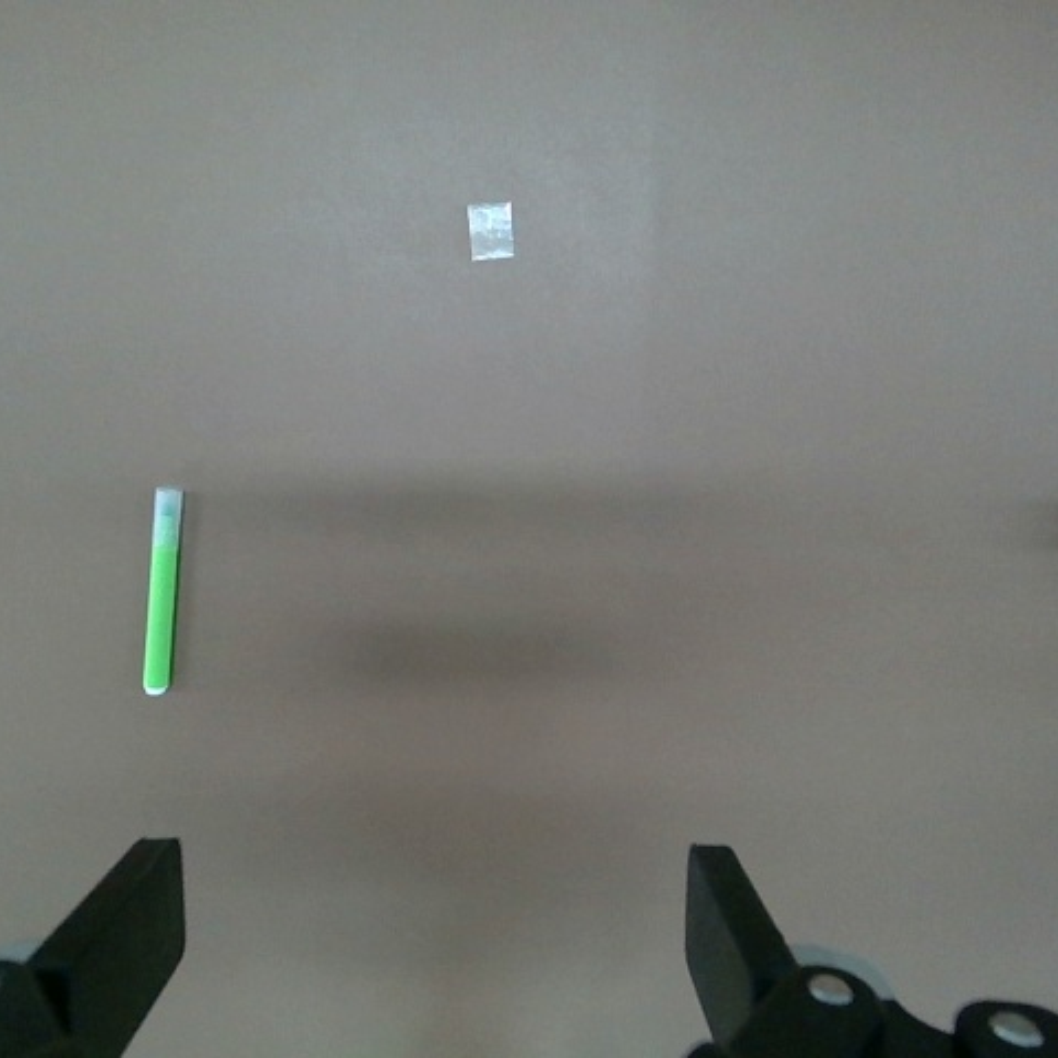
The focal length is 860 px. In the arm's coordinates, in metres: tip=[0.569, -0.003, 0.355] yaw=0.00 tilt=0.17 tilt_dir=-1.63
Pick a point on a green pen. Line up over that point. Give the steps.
Green pen: pixel (168, 497)
Spot straight below the gripper: (479, 486)
Gap right in the picture ≈ -0.187 m
Gap up in the picture ≈ -0.003 m
Picture right, in the arm's axes = (cos(yaw), sin(yaw)) = (cos(0.00), sin(0.00)) = (1.000, 0.000)
Picture up, in the arm's axes = (-sin(yaw), cos(yaw)) = (0.000, 1.000)
Move = gap right * picture right + gap up * picture up = -0.187 * (1.000, 0.000) + (-0.003) * (0.000, 1.000) = (-0.187, -0.003) m
New position = tip + move = (0.569, -0.003) + (-0.187, -0.003) = (0.382, -0.006) m
Distance to move = sqrt((-0.187)^2 + (-0.003)^2) = 0.187 m
Lined up to begin with (within 0.02 m)? 0.187 >= 0.02, so no
